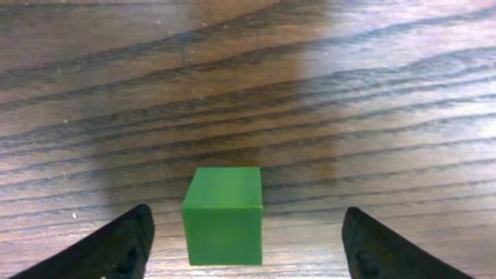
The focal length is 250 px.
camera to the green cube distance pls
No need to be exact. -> 8 centimetres.
